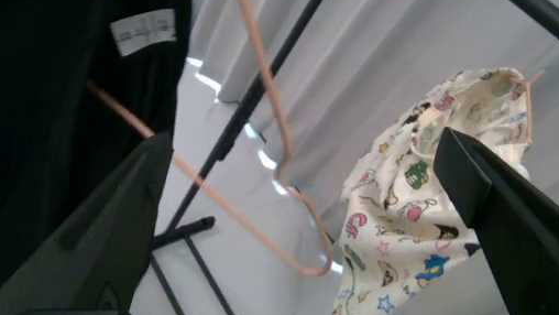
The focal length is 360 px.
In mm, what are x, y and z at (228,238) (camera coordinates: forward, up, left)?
(1371, -306, 196)

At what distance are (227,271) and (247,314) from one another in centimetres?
16.0

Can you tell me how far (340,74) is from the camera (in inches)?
56.97

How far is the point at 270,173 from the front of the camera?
170.6 cm

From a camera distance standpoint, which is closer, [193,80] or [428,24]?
[428,24]

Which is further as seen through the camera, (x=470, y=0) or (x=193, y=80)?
(x=193, y=80)

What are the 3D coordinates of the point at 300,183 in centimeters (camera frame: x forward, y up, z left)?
(171.6, -12.0, -10.2)

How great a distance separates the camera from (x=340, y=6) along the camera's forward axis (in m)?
1.393

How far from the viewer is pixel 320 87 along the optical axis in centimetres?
152.9

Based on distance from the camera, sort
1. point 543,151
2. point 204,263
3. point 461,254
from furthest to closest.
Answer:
point 204,263
point 543,151
point 461,254

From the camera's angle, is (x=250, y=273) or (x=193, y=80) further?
(x=193, y=80)

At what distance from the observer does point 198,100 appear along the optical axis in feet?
5.845

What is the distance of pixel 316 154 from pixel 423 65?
1.991ft

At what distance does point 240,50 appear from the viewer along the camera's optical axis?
1.680m

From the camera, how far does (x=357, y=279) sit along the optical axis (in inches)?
24.87

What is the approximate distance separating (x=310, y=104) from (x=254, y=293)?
816 millimetres

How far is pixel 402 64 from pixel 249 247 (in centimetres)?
88.8

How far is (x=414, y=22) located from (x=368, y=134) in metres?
0.450

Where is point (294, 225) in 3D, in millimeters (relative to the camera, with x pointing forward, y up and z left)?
(1572, -293, -65)

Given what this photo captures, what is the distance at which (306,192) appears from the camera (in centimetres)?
171.7

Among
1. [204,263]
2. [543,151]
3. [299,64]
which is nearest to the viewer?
[543,151]

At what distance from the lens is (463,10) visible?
1076mm

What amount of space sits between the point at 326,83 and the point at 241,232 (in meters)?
0.710
